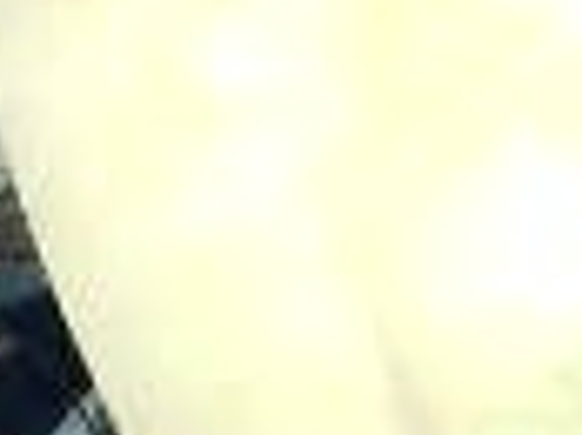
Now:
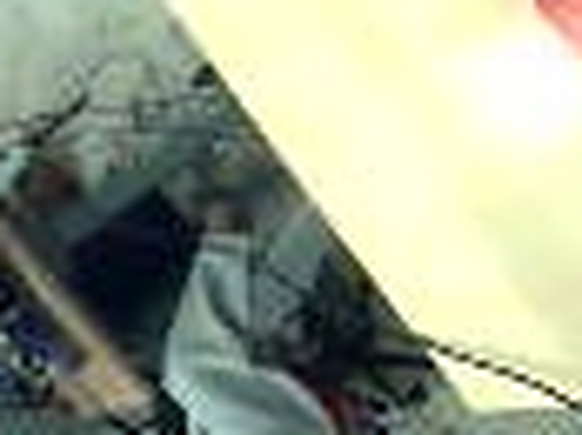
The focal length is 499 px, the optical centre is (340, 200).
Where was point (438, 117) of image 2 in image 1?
[169, 273]
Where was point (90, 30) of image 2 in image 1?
hidden
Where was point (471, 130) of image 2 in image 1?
[210, 310]
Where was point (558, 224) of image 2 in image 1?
out of view
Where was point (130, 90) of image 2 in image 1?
hidden
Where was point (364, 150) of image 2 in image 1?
[107, 299]
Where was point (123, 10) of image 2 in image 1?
hidden
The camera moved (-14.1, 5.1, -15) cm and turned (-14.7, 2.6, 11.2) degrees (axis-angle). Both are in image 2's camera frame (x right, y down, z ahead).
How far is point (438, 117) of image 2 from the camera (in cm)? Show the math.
Same point in image 1: (169, 273)
Lens distortion: too large to triangulate
Estimated depth ≈ 33.9 cm
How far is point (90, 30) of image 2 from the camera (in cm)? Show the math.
Same point in image 1: hidden, so can't triangulate
Estimated depth ≈ 170.8 cm
